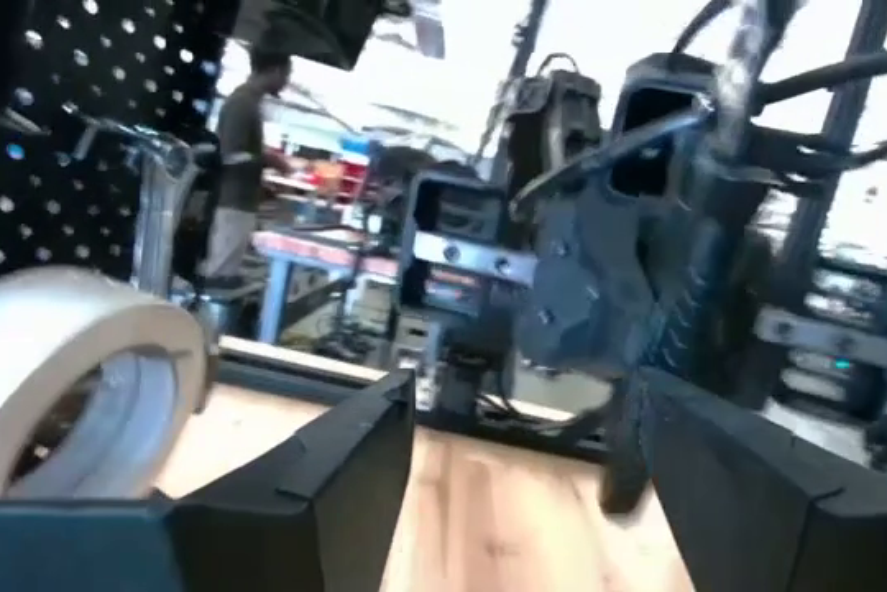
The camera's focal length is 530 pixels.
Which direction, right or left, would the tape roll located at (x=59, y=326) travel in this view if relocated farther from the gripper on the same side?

left

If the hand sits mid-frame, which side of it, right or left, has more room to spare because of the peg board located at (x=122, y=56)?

right

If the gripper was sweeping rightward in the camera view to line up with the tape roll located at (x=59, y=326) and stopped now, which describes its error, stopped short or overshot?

overshot

